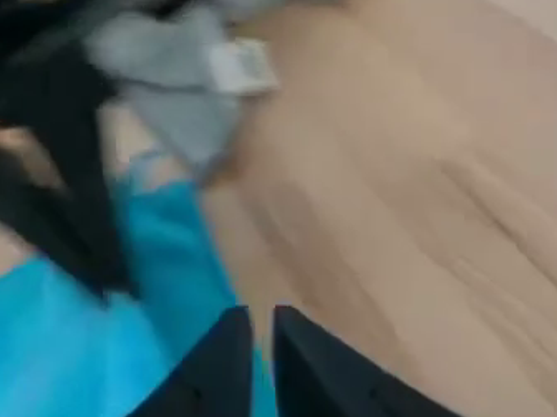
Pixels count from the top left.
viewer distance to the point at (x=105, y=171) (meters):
0.173
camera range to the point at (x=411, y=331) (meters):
0.185
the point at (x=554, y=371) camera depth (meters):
0.166
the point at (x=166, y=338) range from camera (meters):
0.208
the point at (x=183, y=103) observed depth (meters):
0.282
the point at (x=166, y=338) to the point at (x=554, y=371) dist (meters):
0.133
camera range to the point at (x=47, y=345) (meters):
0.225
